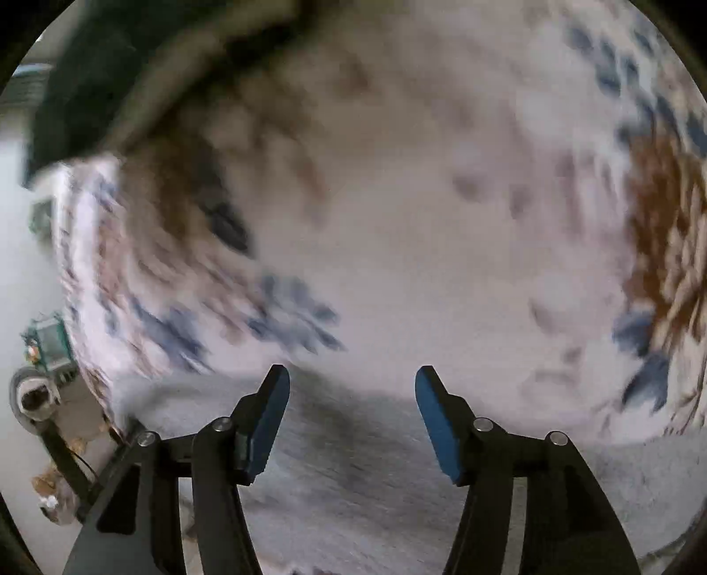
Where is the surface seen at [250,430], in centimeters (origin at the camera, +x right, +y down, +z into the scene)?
(-3.1, 3.9, 7.3)

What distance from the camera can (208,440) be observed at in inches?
2.54

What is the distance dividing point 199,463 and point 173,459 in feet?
0.049

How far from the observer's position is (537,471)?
55mm

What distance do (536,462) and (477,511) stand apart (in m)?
0.032

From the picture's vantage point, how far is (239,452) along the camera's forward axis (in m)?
0.065

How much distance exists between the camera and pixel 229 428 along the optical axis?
72 mm

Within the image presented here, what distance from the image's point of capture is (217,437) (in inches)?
2.63

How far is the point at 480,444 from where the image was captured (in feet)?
0.215

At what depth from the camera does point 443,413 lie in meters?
0.084

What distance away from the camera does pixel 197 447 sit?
2.40 inches

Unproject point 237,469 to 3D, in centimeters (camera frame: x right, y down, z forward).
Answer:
(-3.1, 4.6, 6.0)

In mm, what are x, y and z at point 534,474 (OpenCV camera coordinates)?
(56, 52, 55)

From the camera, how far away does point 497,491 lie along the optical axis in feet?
0.150
